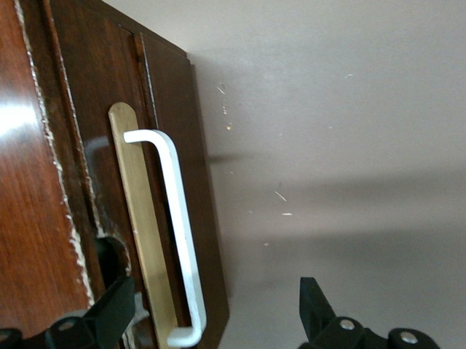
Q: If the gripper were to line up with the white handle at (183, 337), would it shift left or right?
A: I'd say left.
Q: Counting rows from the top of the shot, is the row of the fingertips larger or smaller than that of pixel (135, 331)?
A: The row number is smaller for the fingertips.
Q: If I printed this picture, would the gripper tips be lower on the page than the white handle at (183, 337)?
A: No.
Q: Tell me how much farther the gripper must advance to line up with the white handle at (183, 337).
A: Still 33 millimeters.
